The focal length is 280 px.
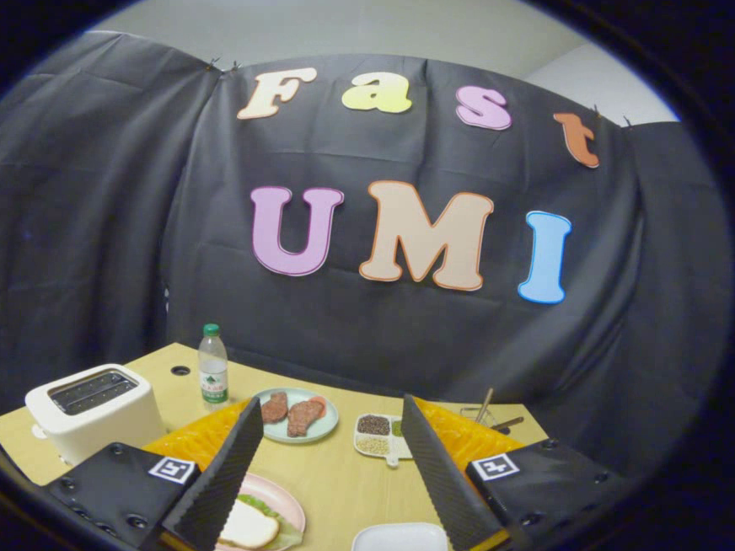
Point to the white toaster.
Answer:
[95,408]

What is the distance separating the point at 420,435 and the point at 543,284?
32.73 inches

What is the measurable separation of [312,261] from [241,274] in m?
0.25

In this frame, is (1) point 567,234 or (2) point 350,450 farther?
(1) point 567,234

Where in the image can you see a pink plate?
[289,503]

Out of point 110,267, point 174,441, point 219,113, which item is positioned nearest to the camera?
point 174,441

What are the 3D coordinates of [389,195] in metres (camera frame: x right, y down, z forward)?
(0.069, -0.269, 0.775)

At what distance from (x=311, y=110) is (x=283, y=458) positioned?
1116mm

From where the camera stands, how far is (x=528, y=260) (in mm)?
749

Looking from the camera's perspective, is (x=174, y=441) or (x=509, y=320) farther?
(x=509, y=320)

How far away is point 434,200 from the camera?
766 mm

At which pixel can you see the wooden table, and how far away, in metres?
[340, 484], 0.341 metres

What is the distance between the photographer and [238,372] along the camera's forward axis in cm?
69.6

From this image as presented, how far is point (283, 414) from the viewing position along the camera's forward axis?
0.51m

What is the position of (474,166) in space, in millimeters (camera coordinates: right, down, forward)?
(337, -387, 747)

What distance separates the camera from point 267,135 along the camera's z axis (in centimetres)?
79.8

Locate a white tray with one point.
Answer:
(399, 549)

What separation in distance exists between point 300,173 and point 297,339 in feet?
2.00

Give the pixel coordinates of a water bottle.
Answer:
(213, 365)

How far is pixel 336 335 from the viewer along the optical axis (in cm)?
83.0

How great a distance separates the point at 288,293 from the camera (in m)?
0.84

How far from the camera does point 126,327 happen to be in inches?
25.90
